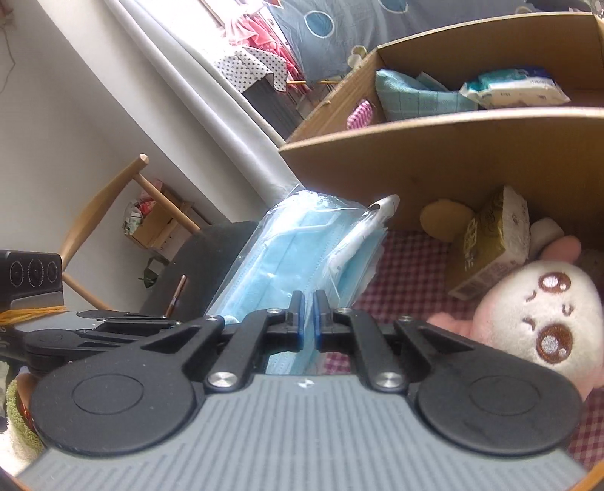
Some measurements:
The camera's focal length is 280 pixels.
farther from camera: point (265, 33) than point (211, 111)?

Yes.

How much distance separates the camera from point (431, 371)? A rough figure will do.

About 6 centimeters.

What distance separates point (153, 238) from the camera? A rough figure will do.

About 132 centimeters.

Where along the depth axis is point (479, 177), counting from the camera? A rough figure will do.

About 18 centimeters.

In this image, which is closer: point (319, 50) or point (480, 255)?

Point (480, 255).

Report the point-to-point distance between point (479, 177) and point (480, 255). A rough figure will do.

About 6 centimeters.

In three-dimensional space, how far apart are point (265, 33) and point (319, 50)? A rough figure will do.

About 66 centimeters.

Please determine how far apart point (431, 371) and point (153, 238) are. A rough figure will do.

About 150 centimeters.

